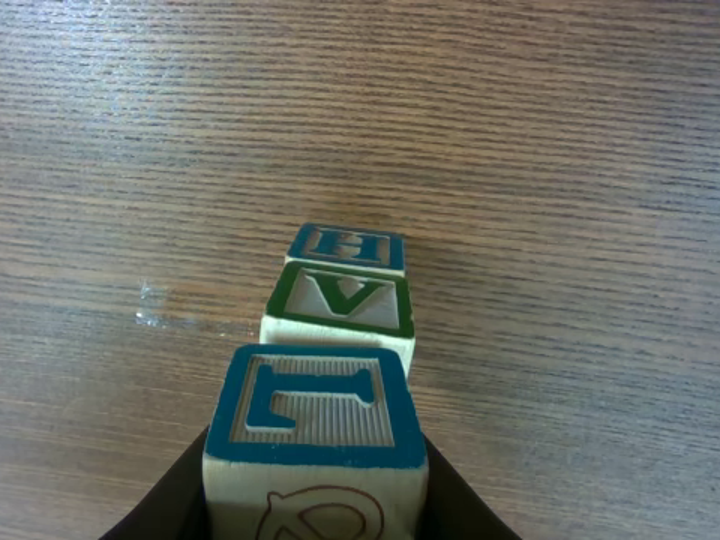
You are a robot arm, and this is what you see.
(1) Distance from the surface at (324, 381) to the top cube at (312, 420)?
Solution: 0.8 cm
(2) What distance separates the top cube at (312, 420) from the camera?
Solution: 7.2 cm
(3) Quick one: depth of the surface at (0, 506)?
Solution: 20.0 cm
(4) Work out which of the surface at (324, 381) and the surface at (714, 443) is closer to the camera.
Solution: the surface at (324, 381)
(5) Find the depth of the surface at (131, 72).
Solution: 13.1 cm
(6) Which is the closer of the two, the surface at (138, 116) or the surface at (252, 482)?
Solution: the surface at (252, 482)
